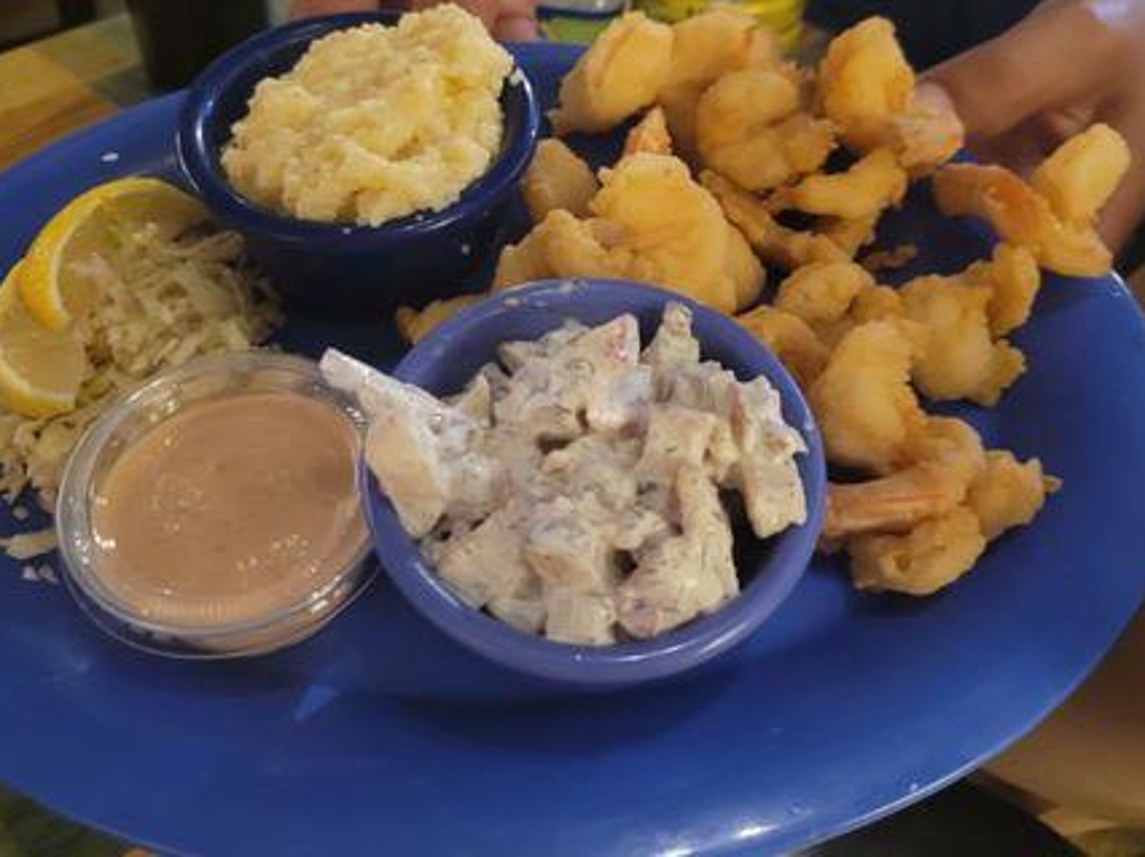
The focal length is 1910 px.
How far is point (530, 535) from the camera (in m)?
0.390
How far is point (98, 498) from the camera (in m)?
0.434
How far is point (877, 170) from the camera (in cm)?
49.3
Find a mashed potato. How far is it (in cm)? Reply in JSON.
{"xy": [374, 122], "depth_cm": 46.1}
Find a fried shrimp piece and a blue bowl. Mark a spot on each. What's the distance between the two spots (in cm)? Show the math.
Fried shrimp piece: at (654, 235), depth ≈ 46.6 cm
Blue bowl: at (638, 656), depth ≈ 38.3 cm
Gap across the image ≈ 8.9 cm
Depth gap = 46.6 - 38.3 = 8.3 cm
Total distance = √(gap across the image² + depth gap²) = √(8.9² + 8.3²) = 12.2 cm
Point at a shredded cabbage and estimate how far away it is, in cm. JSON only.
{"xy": [119, 353], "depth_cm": 47.2}
